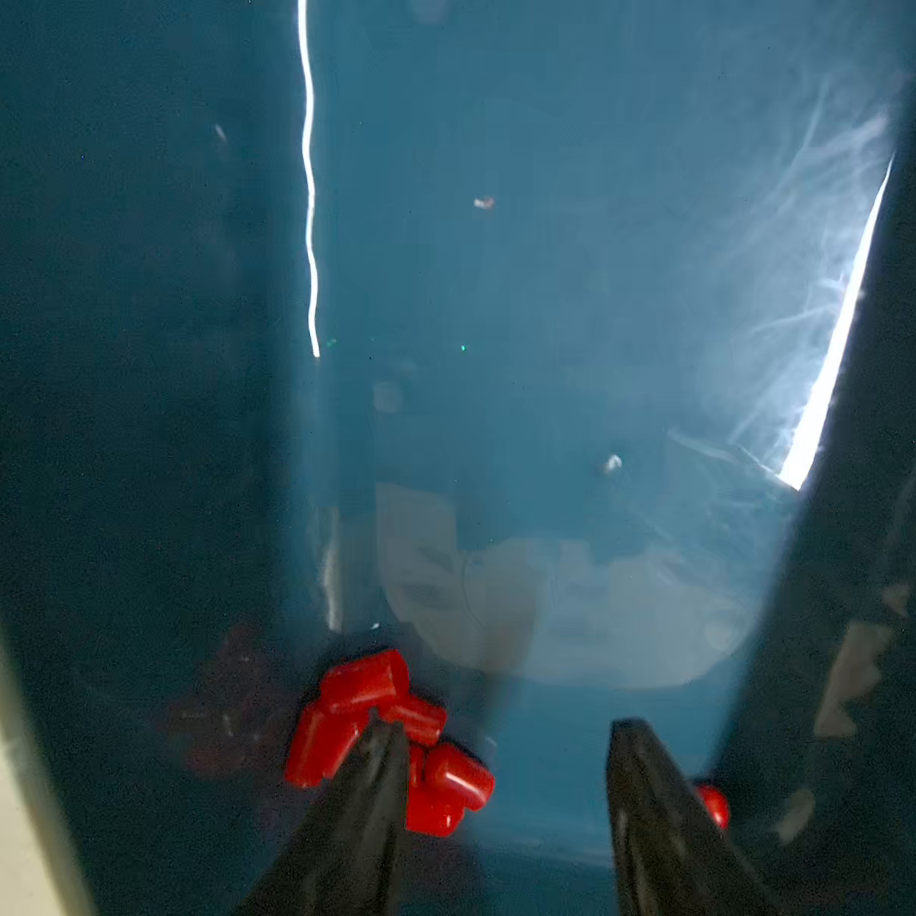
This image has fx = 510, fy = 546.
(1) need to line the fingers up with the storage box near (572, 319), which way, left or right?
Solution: Hmm, right.
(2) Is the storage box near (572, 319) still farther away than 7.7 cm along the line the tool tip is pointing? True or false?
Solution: False
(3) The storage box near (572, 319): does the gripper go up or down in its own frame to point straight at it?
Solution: The gripper should go up.
